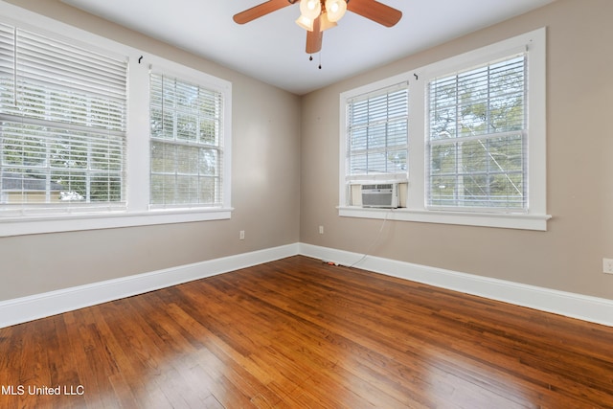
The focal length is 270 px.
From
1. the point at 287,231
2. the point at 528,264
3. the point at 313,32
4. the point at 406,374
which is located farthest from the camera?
the point at 287,231

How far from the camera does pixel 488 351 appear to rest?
1749mm

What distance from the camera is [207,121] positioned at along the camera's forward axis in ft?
10.8

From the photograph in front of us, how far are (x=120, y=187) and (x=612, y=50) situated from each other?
172 inches

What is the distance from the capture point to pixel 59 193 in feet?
7.58

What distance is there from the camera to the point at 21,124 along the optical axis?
7.00 feet

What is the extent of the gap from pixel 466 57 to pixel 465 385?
9.44ft

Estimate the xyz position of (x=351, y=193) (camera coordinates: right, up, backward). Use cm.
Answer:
(63, 15, -379)

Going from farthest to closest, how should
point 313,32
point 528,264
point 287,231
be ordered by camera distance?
point 287,231 → point 528,264 → point 313,32

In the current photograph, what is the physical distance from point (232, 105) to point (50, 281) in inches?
102

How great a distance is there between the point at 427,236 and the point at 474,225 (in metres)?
0.49

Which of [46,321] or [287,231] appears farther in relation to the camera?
[287,231]

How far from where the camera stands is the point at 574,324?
2.11m

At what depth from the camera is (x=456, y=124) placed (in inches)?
111

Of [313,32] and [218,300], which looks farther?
[218,300]

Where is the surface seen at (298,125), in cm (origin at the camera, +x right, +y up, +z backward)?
(-13, 129, -441)

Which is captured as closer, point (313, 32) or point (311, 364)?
point (311, 364)

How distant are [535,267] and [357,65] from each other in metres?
2.88

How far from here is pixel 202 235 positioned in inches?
128

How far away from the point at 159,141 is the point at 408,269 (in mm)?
3166

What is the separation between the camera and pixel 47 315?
221 cm

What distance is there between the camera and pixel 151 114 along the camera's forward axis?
2820 mm

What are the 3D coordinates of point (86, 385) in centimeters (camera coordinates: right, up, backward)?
(-117, -97, -143)
